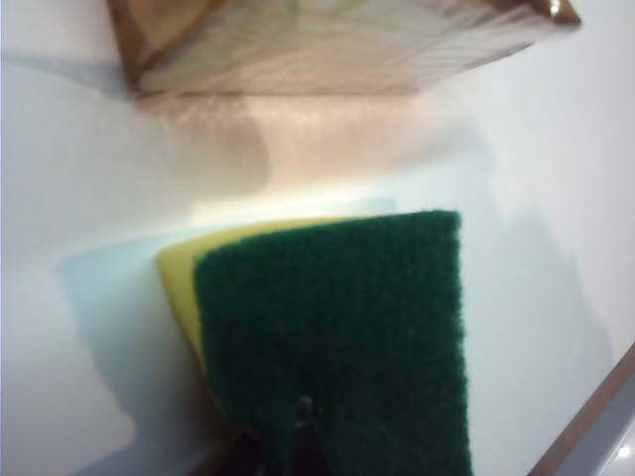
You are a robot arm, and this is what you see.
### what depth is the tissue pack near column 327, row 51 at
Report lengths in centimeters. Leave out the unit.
9.0

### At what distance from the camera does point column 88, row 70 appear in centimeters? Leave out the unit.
8.7

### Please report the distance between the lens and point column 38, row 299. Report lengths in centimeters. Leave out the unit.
8.1

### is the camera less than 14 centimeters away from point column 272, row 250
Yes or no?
yes

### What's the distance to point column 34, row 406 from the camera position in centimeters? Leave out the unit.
8.0

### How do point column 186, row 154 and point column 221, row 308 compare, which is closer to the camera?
point column 221, row 308

